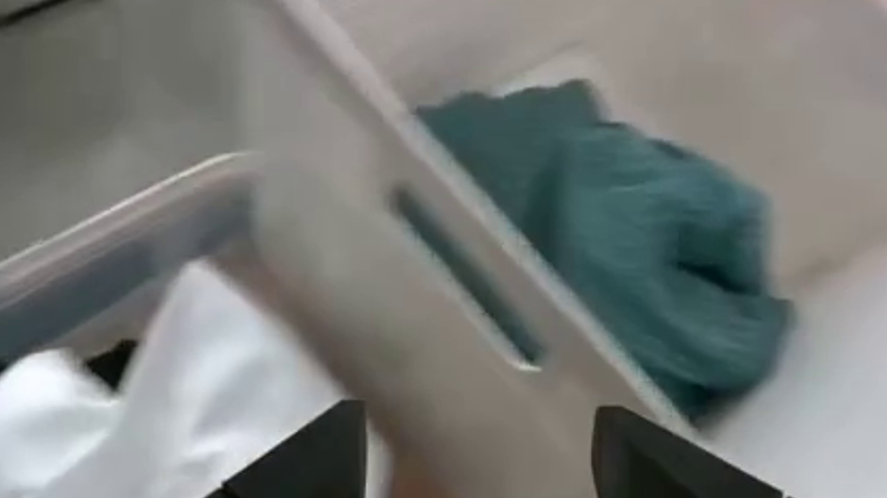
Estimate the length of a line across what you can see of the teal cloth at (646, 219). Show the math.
Actual span ~ 21.0 cm
Edge pixels: (531, 89), (773, 364)
Span in pixels = sqrt((773 - 531)**2 + (364 - 89)**2) = 366 px
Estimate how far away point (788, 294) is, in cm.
51.3
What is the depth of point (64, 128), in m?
1.36
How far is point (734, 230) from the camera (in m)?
0.36
